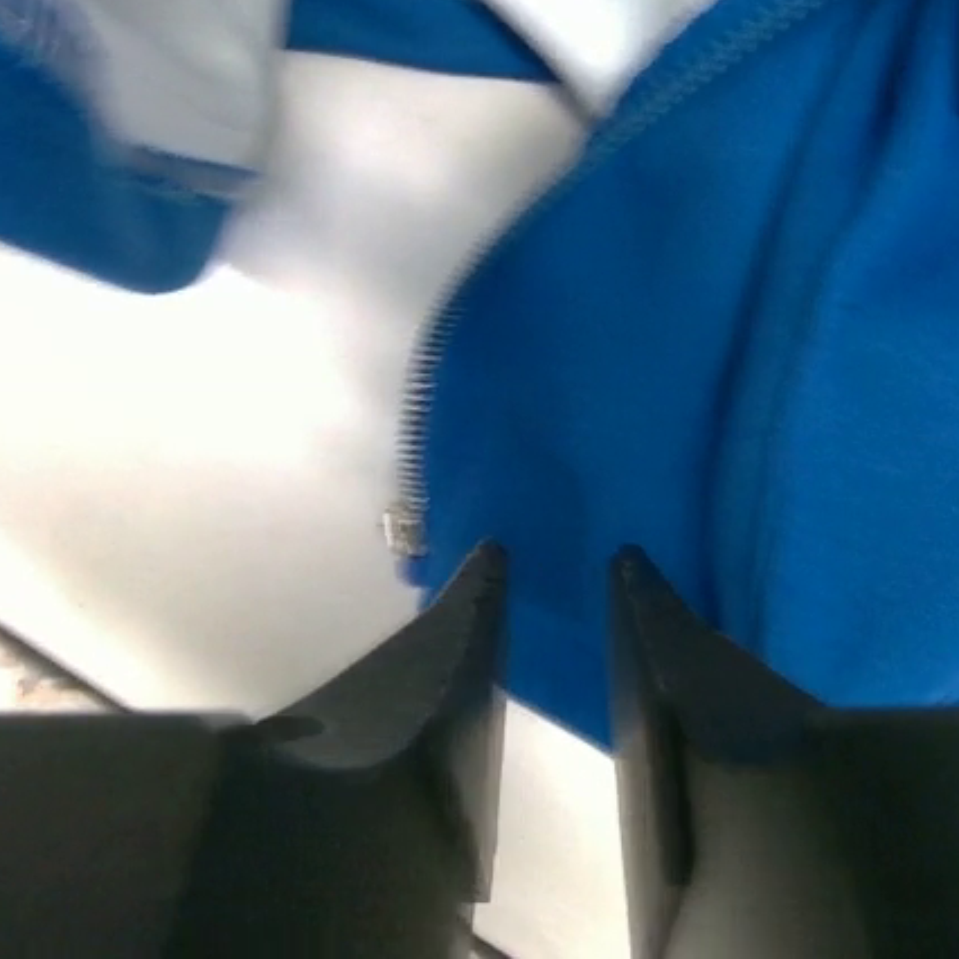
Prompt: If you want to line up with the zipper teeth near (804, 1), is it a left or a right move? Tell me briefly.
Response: Compared with the jaws, the zipper teeth near (804, 1) is off to the right.

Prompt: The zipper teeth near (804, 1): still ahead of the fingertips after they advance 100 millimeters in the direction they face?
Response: no

